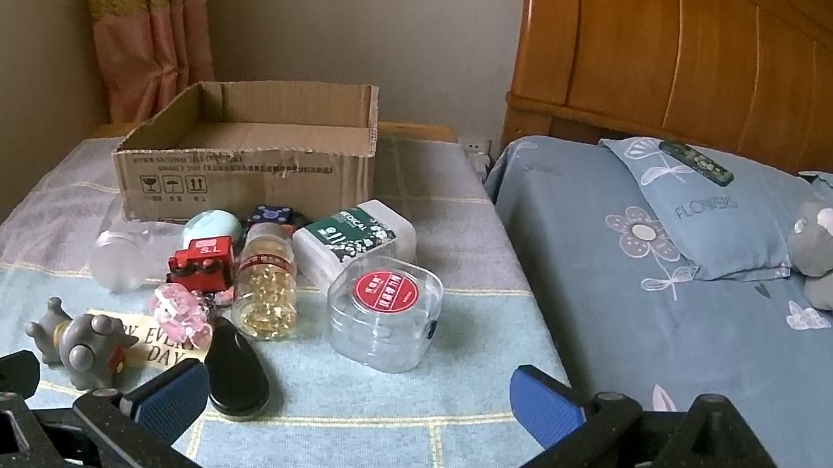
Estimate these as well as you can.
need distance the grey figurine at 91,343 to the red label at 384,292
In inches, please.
8.0 in
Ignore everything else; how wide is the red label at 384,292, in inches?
1.7 in
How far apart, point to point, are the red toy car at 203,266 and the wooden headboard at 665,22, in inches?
40.8 in
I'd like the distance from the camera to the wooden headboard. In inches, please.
30.4 in
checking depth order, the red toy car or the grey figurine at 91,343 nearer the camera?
The grey figurine
